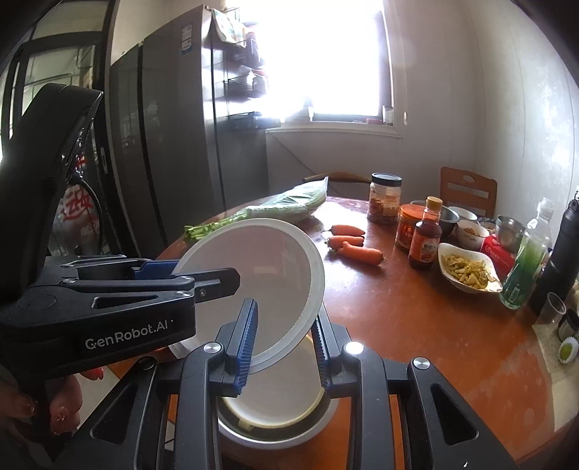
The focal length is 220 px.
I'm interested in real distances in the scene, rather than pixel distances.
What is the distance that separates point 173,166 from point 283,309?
1117 millimetres

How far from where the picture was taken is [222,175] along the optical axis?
3.426 ft

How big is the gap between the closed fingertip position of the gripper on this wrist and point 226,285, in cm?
4.3

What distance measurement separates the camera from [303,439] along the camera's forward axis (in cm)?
14.4

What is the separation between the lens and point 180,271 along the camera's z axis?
0.147 m

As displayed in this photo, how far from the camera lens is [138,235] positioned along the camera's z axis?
4.663 ft

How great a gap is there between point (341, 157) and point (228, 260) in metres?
1.390

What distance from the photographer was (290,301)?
15.2 cm

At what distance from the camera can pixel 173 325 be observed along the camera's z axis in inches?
2.72

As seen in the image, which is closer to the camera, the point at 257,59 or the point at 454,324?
the point at 454,324

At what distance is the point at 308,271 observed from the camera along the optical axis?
13.1 centimetres

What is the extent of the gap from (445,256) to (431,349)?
10.19 inches

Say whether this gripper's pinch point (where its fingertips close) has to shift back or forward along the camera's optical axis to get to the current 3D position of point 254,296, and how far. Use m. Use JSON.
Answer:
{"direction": "forward", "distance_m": 0.042}

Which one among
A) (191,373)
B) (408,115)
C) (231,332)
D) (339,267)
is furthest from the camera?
(408,115)

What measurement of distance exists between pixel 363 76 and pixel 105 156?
6.195ft

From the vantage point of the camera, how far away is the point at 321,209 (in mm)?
727

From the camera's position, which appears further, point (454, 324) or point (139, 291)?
point (454, 324)

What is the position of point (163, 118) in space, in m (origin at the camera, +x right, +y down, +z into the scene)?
(-0.617, -0.651, 0.869)

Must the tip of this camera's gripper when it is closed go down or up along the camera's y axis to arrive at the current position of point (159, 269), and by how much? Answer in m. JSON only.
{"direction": "up", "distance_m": 0.021}

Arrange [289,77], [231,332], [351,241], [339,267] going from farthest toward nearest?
[289,77]
[351,241]
[339,267]
[231,332]

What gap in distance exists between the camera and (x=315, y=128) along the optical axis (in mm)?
1305

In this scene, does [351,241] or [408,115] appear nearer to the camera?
[351,241]

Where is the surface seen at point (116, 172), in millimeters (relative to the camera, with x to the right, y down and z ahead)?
(-1224, -545, 1208)

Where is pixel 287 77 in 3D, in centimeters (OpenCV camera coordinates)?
(1.2, -118.5, 123.2)

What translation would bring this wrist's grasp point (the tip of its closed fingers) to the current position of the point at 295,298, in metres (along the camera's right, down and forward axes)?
(0.005, -0.002, 0.021)

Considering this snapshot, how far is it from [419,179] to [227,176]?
119.0 cm

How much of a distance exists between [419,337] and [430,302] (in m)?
0.093
